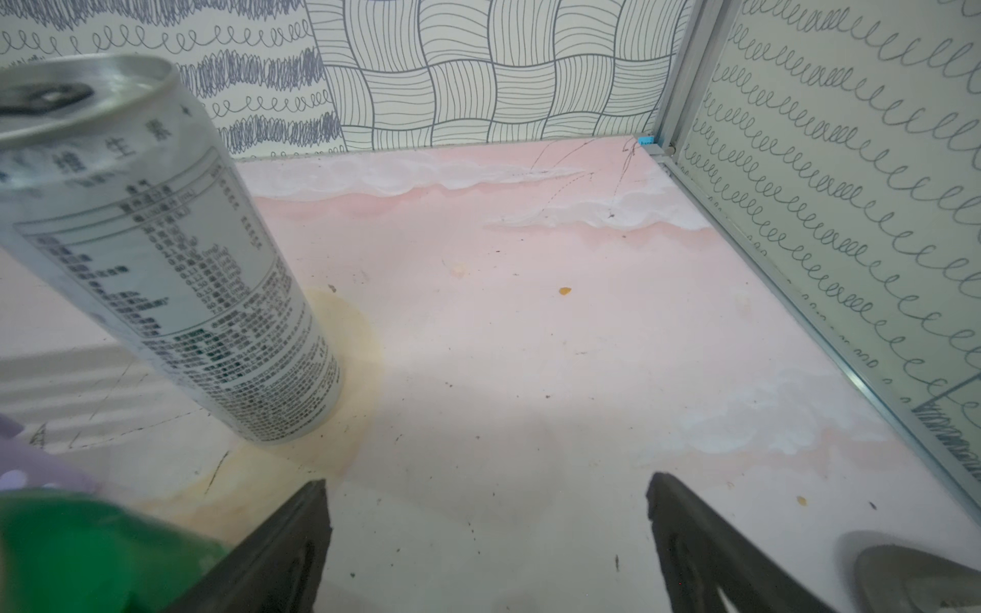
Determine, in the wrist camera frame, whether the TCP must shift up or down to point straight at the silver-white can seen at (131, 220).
up
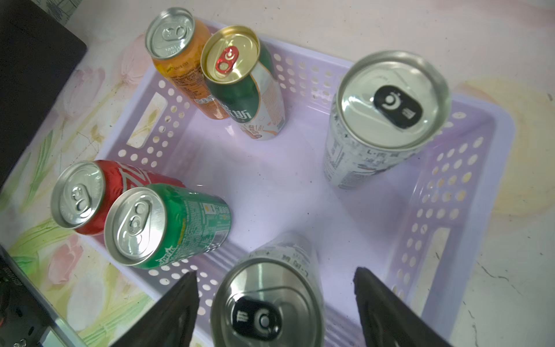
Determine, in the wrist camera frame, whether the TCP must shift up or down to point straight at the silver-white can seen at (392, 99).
up
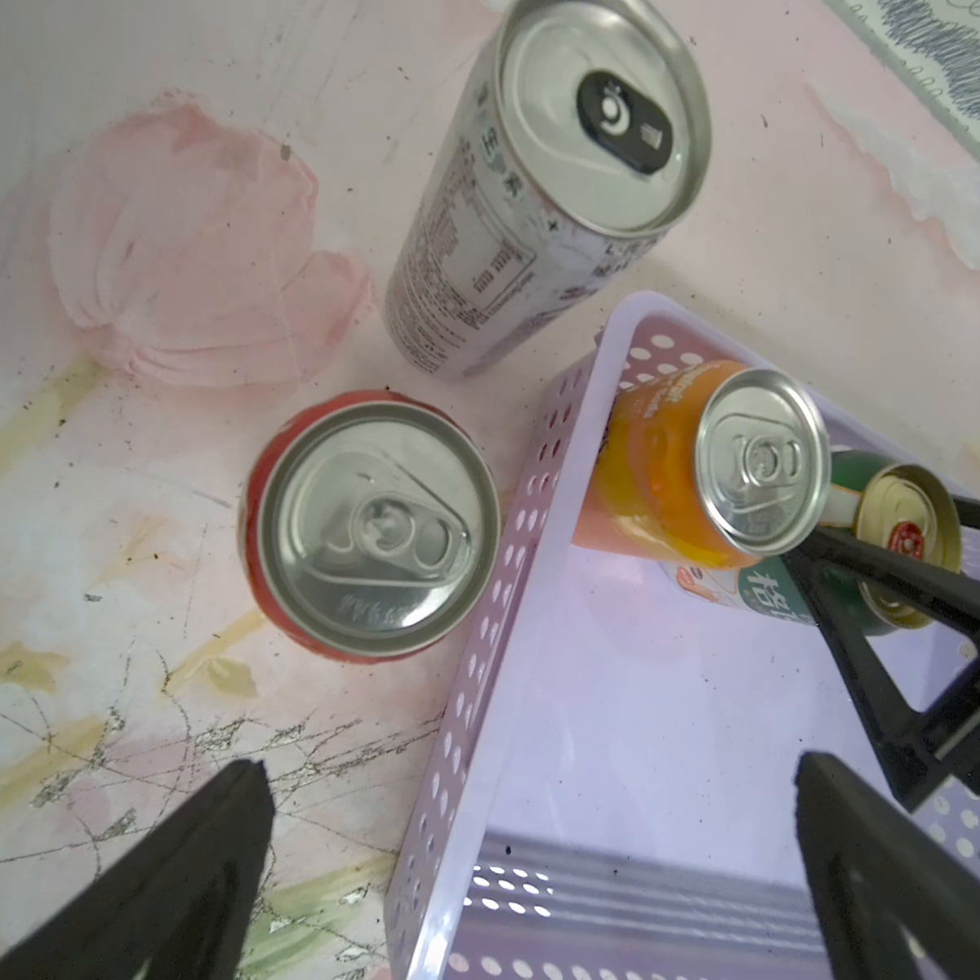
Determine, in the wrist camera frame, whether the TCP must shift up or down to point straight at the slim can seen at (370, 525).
up
